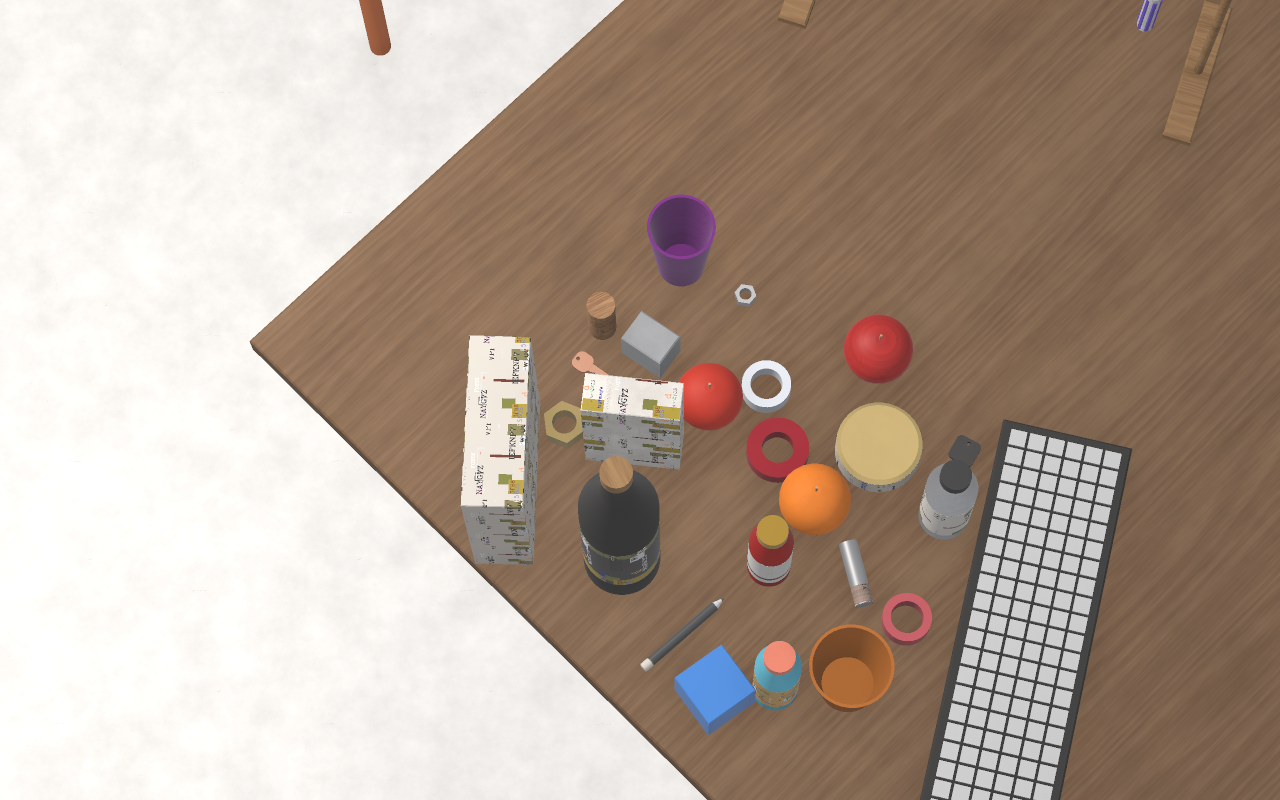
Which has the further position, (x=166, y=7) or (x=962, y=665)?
(x=166, y=7)

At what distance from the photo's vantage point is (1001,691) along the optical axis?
9.632ft

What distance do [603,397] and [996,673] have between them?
0.47 meters

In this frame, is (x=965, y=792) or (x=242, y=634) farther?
(x=242, y=634)

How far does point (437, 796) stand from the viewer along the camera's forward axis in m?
3.70

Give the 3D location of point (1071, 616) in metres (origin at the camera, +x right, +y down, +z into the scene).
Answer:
(0.420, 0.211, 2.957)

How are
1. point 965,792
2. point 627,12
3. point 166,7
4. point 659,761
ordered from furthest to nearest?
point 166,7 > point 659,761 > point 627,12 > point 965,792

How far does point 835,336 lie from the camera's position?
3.06 m

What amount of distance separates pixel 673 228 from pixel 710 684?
472 millimetres

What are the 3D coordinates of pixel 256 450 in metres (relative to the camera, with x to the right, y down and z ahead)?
(-0.484, 0.064, 3.835)

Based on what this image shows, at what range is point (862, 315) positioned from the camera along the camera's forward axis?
3072 mm

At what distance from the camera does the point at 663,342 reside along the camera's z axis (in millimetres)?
3015

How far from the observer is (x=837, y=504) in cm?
295.2

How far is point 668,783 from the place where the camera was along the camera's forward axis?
12.140 ft

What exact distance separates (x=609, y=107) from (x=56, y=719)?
3.742 feet

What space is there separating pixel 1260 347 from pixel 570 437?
700 millimetres

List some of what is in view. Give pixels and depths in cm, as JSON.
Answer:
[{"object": "bottle", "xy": [948, 500], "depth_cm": 289.2}, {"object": "pen", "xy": [680, 635], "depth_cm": 296.4}]

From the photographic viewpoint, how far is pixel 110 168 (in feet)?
12.97
